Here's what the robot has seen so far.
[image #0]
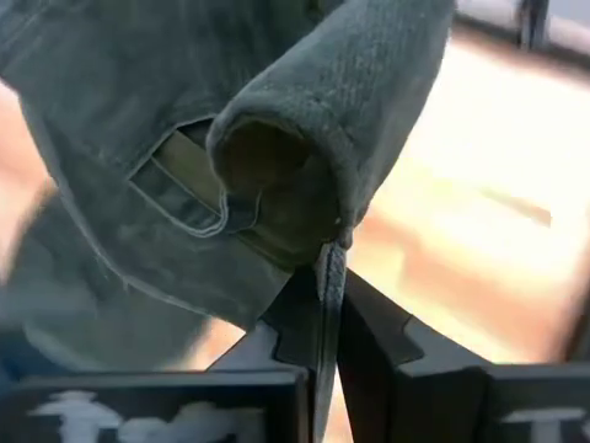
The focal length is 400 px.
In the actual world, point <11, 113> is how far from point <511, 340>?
roughly 0.627 m
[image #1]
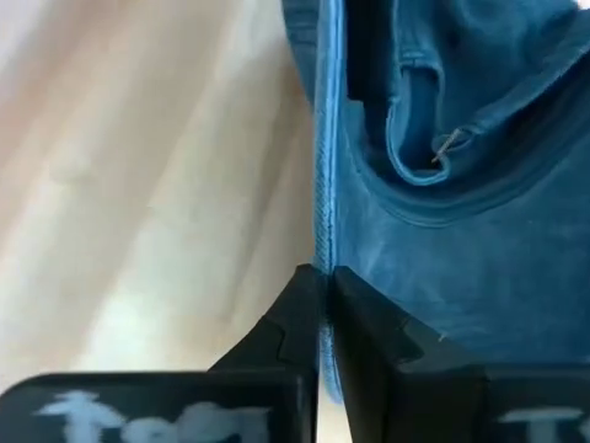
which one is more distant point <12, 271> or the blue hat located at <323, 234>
point <12, 271>
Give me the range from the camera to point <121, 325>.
roughly 0.147 m
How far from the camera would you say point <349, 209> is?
roughly 0.153 m
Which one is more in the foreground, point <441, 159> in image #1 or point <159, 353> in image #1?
point <159, 353> in image #1
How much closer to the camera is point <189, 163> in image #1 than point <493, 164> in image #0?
0.230 m
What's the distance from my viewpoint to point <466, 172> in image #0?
roughly 0.402 m
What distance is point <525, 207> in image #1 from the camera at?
roughly 0.174 m
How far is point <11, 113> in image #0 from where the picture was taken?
roughly 0.502 m
